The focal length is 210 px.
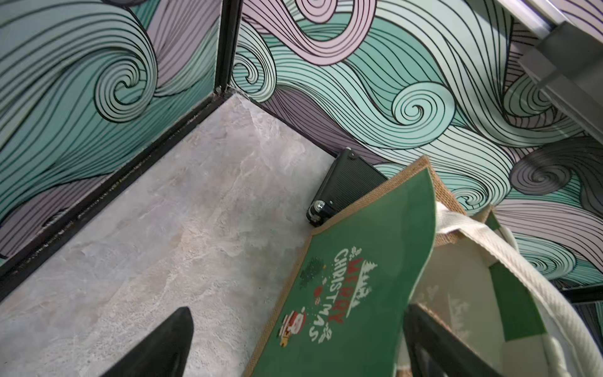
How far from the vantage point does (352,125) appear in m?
0.543

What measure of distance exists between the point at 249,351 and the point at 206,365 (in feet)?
0.183

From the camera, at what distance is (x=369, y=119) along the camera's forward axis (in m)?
0.519

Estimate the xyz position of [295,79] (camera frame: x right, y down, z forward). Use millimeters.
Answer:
(-4, -256, 509)

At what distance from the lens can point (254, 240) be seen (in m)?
0.373

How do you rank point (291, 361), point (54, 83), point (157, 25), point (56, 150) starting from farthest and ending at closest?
point (157, 25)
point (56, 150)
point (54, 83)
point (291, 361)

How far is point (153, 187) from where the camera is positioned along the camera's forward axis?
13.59 inches

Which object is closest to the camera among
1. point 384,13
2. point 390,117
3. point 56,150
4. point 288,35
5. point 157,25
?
point 56,150

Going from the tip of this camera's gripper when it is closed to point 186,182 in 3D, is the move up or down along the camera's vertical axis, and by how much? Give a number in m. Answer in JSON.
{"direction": "up", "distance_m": 0.067}

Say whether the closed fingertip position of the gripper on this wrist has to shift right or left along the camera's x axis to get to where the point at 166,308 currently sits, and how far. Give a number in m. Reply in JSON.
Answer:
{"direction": "left", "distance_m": 0.174}

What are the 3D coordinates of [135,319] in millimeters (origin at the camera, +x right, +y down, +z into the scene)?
(-203, 148, 263)

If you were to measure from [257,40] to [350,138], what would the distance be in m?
0.312

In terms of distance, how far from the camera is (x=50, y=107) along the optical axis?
0.784ft

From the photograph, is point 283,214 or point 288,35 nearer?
point 283,214

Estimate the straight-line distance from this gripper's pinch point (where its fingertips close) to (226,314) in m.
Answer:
0.260

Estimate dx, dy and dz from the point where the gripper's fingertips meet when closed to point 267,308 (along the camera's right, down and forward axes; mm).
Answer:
(-47, 119, 236)

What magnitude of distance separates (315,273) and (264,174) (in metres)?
0.235

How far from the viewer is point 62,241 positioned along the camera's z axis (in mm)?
276

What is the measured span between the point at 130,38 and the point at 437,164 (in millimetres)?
650

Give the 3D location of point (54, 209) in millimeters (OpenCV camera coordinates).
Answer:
(-351, 23, 304)

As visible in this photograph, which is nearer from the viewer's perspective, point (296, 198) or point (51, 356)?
point (51, 356)

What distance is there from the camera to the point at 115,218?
30.4cm

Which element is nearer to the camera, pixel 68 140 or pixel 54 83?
pixel 54 83

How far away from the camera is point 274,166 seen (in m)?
0.468

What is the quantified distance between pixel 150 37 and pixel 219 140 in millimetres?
181

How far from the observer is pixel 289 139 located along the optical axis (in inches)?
20.82

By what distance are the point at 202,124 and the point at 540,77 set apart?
0.552m
